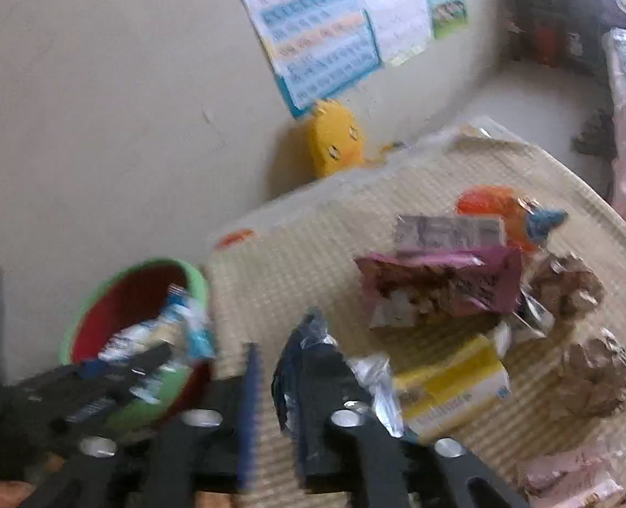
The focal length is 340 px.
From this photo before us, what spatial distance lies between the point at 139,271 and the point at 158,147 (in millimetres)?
265

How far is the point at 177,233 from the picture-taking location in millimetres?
681

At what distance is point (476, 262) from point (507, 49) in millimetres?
2222

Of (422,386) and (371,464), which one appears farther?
(422,386)

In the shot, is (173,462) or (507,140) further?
(507,140)

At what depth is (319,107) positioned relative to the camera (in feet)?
2.40

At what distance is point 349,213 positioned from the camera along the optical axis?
433mm

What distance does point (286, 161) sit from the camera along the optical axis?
0.81 meters

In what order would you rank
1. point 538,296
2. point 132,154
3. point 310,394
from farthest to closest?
point 132,154, point 538,296, point 310,394

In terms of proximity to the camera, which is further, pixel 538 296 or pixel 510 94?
pixel 510 94

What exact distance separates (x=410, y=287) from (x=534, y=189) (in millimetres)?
260

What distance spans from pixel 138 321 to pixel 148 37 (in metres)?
0.51

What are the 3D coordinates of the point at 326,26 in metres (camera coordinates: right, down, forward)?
(0.051, -0.575, 0.708)

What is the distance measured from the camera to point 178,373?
301mm

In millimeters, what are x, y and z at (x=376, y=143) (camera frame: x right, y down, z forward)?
(211, -354, 1030)

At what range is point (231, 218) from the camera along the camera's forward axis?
76.6 cm

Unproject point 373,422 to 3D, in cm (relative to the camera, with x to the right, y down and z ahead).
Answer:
(1.6, 4.2, 7.6)

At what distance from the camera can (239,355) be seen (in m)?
0.33

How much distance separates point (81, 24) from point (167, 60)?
186mm

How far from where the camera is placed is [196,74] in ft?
1.82

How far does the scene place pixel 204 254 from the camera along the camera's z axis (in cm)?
45.9

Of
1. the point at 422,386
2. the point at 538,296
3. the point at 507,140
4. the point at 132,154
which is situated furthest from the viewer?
the point at 132,154

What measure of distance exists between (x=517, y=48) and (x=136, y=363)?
2.51m
